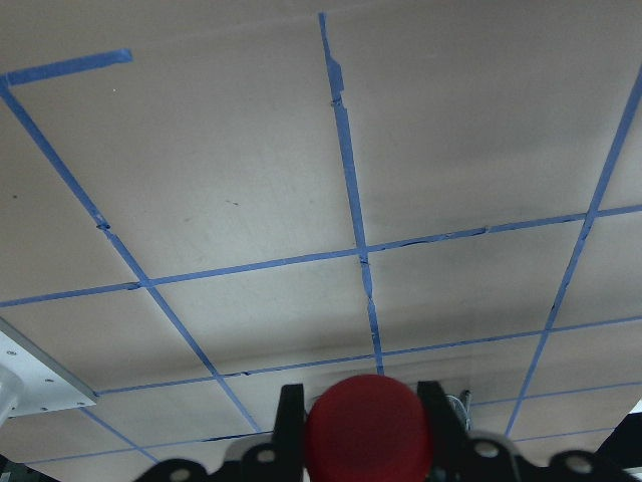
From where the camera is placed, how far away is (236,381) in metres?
0.698

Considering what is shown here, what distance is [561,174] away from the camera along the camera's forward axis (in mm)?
429

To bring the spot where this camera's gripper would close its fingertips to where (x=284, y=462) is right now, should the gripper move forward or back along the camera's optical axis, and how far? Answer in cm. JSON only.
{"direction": "back", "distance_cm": 5.1}

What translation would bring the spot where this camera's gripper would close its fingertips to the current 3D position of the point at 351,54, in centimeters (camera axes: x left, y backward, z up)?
(-0.7, -17.0, 19.1)

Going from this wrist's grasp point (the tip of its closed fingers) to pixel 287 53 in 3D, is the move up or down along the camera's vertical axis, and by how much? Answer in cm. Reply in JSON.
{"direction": "up", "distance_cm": 19.0}

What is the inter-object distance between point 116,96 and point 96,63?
2.7 cm

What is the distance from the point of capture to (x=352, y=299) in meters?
0.560

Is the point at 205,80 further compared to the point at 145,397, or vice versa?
the point at 145,397

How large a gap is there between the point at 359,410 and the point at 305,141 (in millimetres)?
284

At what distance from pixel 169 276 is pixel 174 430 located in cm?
45.2

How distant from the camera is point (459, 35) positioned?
12.81 inches

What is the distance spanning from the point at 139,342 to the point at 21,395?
20.0cm

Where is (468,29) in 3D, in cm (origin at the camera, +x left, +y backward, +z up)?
(-10.0, -32.3, 14.7)

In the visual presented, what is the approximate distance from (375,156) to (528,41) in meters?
0.141

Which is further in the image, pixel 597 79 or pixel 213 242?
pixel 213 242

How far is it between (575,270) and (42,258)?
58.4 centimetres

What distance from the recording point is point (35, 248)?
459mm

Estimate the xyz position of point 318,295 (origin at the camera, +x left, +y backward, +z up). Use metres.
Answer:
(0.008, -0.548, -0.066)

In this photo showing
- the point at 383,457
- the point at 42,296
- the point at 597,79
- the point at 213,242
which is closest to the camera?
the point at 383,457

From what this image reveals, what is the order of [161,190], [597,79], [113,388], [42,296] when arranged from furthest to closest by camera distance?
1. [113,388]
2. [42,296]
3. [161,190]
4. [597,79]

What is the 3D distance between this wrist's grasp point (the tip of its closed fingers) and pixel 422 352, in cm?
53.5

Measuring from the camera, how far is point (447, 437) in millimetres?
121

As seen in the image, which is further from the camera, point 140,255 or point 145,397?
point 145,397

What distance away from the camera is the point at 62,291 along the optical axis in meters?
0.512

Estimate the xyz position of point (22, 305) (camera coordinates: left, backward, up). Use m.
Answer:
(0.345, -0.526, -0.075)

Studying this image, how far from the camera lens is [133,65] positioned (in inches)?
12.88

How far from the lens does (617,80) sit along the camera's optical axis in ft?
1.179
